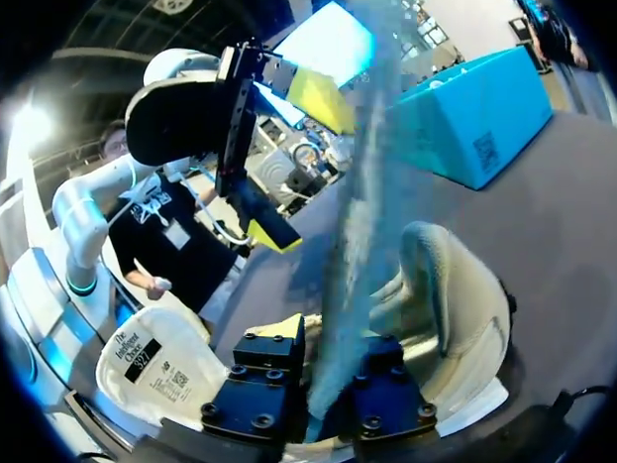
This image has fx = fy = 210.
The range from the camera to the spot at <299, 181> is 2674 mm.
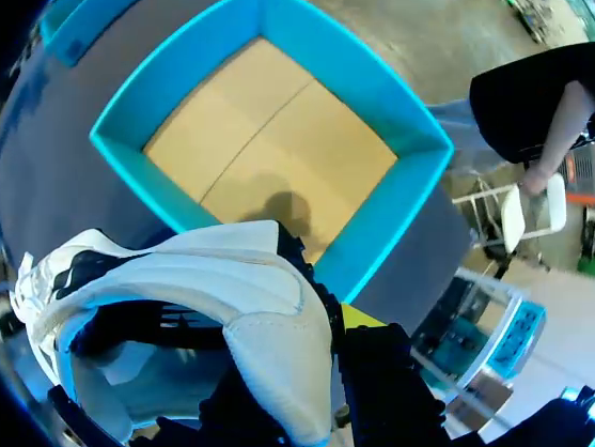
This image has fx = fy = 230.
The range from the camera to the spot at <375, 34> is 1080 mm.
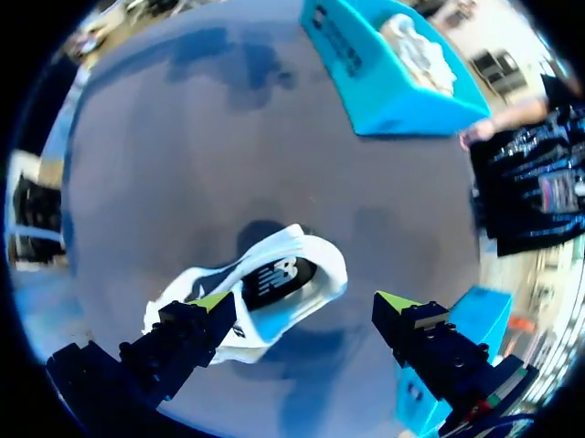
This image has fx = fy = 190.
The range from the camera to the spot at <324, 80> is 269 mm.
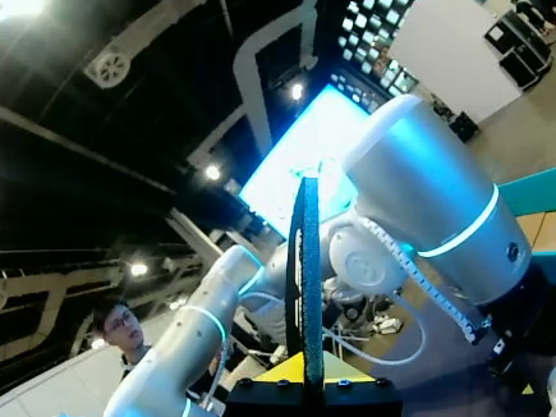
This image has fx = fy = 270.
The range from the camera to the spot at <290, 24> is 5135 mm.
